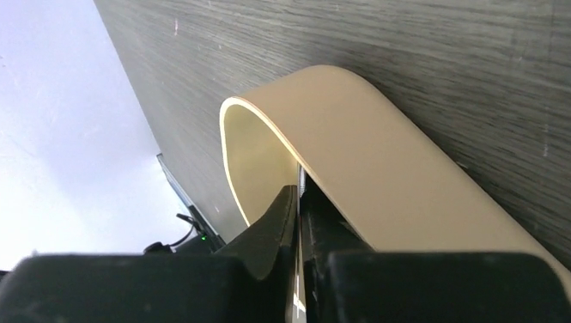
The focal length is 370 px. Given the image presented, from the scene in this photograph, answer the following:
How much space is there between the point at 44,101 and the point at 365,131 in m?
0.77

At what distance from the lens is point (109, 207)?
2.860 feet

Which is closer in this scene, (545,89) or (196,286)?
(196,286)

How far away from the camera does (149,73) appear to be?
0.48 meters

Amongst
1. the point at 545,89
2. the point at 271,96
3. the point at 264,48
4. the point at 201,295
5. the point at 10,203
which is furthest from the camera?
the point at 10,203

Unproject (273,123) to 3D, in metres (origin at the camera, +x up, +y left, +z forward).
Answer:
(0.011, 0.003, 0.111)

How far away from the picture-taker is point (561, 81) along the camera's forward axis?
0.246ft

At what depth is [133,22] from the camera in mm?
427

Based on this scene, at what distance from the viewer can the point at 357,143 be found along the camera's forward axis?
0.352 ft

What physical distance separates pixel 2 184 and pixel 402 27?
0.85 meters

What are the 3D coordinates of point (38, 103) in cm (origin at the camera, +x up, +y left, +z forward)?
(10.8, 45.6, 70.3)

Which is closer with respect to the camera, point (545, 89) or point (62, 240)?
point (545, 89)

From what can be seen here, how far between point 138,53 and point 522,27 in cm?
49.2

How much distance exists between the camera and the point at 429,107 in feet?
0.36

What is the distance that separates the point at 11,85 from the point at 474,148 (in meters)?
0.79

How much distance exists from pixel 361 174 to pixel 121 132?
801 mm

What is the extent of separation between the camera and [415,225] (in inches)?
3.70

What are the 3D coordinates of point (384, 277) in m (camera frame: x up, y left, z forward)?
(-0.010, -0.009, 0.032)

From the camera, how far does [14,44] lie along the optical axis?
0.65 meters

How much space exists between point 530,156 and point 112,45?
0.77 metres

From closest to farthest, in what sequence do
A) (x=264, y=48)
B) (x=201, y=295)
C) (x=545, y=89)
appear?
(x=201, y=295), (x=545, y=89), (x=264, y=48)

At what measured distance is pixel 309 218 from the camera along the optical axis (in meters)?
0.11

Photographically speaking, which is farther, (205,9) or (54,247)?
(54,247)
